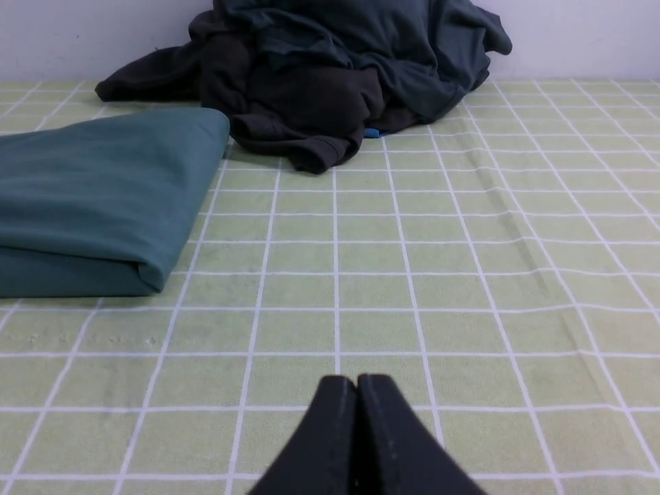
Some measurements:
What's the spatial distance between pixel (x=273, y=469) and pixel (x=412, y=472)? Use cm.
1.8 centimetres
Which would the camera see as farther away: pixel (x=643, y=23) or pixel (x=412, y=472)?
Pixel (x=643, y=23)
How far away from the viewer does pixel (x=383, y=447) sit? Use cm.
8.7 centimetres
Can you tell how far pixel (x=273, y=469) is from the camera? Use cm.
8.2 centimetres
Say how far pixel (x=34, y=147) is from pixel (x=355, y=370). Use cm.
29.9 centimetres
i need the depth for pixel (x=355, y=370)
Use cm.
32.9 centimetres
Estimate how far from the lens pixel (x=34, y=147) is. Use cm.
46.2 centimetres
